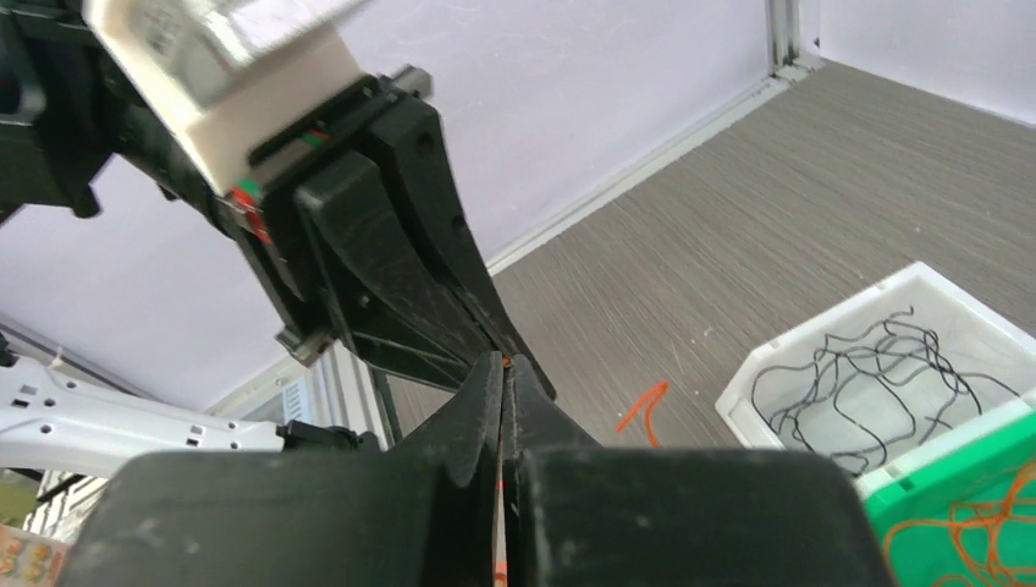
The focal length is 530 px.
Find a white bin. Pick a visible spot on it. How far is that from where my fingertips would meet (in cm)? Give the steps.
Where the fingertips would meet: at (500, 364), depth ≈ 14.9 cm
White bin: at (958, 404), depth ≈ 37.9 cm
Forward = object depth − fingertip depth = 37.9 − 14.9 = 23.0 cm
Right of the fingertips ≈ 32.7 cm
Down from the fingertips ≈ 5.7 cm
Distance = √(forward² + right² + down²) = √(23.0² + 32.7² + 5.7²) = 40.4 cm
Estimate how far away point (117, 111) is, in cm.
19.7
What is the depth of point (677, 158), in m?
0.690
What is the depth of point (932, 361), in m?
0.400
